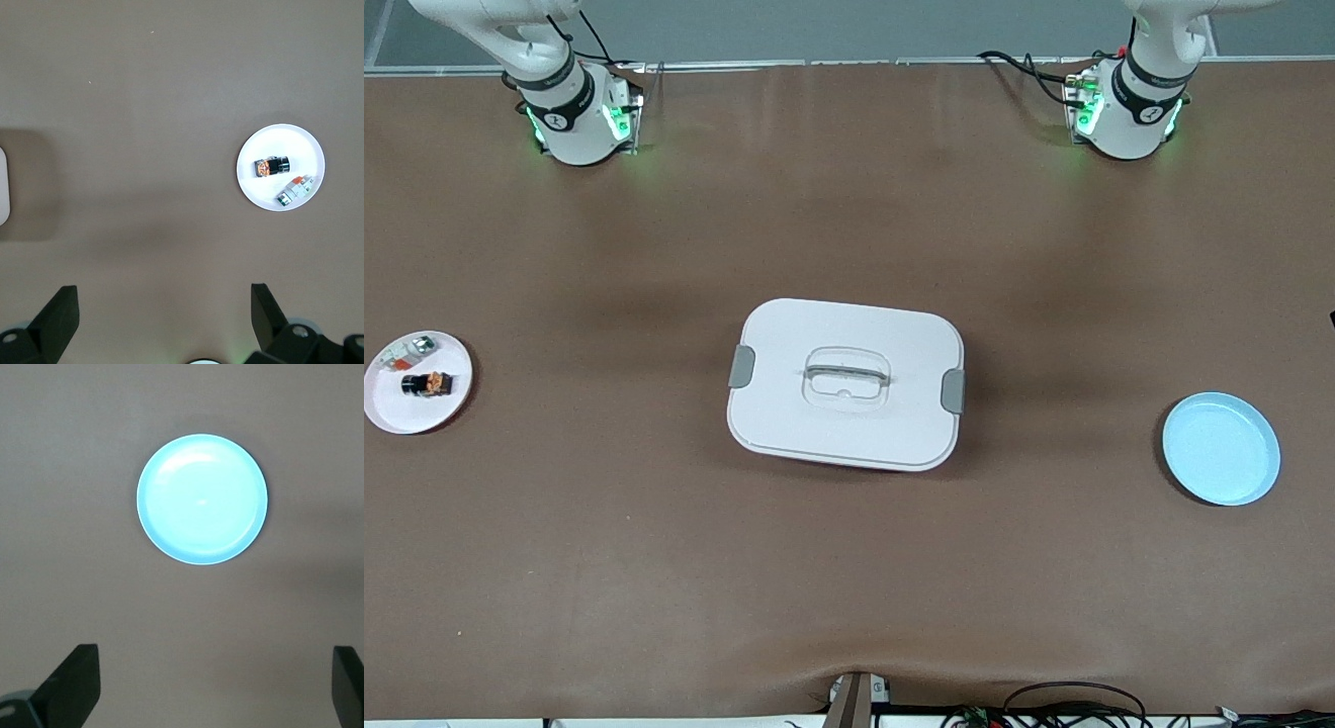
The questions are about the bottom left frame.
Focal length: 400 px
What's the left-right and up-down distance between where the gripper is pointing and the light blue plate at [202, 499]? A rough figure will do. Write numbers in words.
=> left by forty-six millimetres / up by fifty-four millimetres
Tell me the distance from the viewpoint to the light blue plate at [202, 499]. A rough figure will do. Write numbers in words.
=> five hundred seventy-seven millimetres
